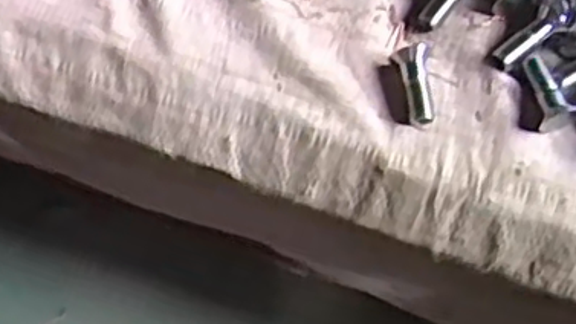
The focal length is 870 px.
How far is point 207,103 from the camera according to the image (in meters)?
0.395

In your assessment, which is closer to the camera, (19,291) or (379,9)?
(379,9)

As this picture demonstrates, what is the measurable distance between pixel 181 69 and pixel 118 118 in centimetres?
3.8

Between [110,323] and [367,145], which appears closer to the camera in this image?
[367,145]

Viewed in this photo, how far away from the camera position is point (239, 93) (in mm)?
395

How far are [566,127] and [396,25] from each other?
93mm

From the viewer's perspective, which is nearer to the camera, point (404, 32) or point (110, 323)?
point (404, 32)

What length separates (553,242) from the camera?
40.8cm

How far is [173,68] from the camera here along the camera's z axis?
0.394 metres

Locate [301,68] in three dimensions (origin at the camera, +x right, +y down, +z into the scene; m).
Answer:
(0.006, -0.043, 0.403)

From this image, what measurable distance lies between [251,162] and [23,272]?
328 mm

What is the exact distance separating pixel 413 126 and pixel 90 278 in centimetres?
36.2

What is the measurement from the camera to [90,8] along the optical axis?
403mm

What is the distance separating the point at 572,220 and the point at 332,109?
4.78 inches

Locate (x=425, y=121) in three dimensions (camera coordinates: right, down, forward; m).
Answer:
(0.062, -0.018, 0.398)

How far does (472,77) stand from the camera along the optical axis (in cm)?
41.6

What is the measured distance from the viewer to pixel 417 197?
1.329 feet

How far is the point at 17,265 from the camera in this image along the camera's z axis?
2.170 feet

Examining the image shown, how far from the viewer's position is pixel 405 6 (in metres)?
0.426

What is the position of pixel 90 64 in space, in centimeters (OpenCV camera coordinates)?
(-9.0, -4.5, 39.6)

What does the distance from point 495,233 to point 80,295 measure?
376 mm
